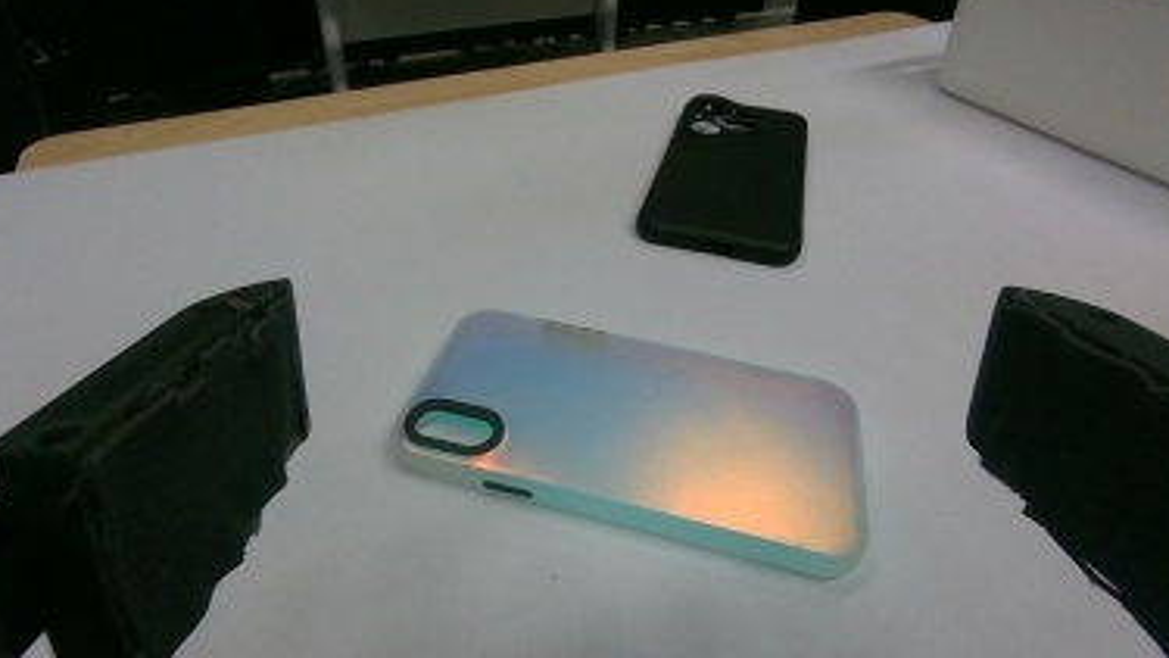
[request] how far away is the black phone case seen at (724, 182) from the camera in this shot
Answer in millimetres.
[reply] Depth: 352 millimetres.
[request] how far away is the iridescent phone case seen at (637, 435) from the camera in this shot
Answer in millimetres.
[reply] Depth: 219 millimetres.
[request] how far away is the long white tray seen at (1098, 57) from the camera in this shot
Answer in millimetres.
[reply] Depth: 391 millimetres.
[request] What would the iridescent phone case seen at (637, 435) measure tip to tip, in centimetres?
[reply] around 14.6 centimetres
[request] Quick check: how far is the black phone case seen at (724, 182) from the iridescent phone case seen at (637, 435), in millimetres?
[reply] That's roughly 177 millimetres.
